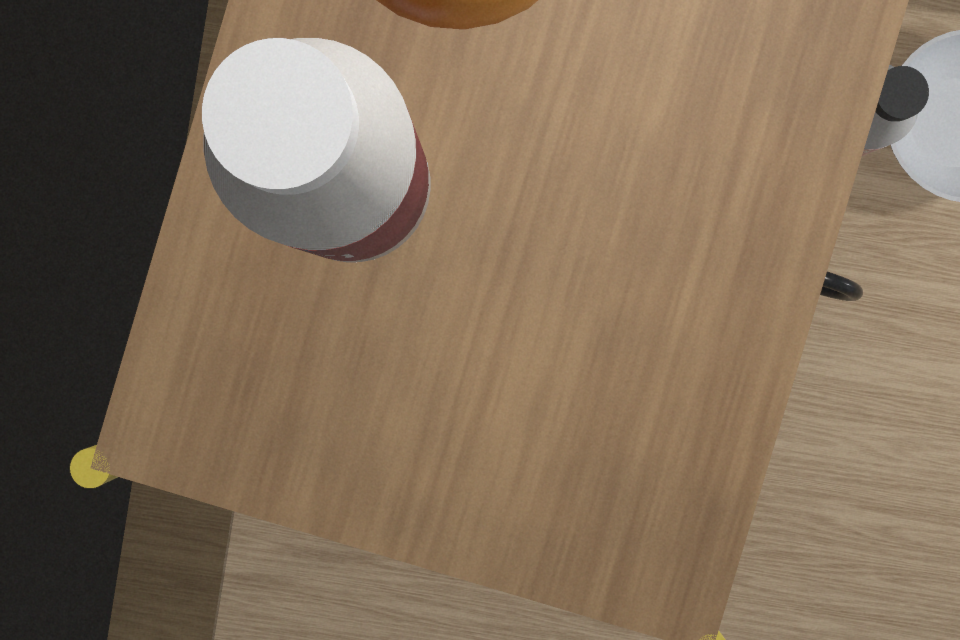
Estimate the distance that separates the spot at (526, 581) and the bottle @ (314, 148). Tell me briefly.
roughly 19.5 cm
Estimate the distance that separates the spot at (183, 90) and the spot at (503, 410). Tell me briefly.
roughly 144.5 cm
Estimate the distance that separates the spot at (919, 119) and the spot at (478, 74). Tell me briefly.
roughly 57.1 cm
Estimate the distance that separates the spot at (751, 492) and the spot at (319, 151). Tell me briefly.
roughly 20.9 cm
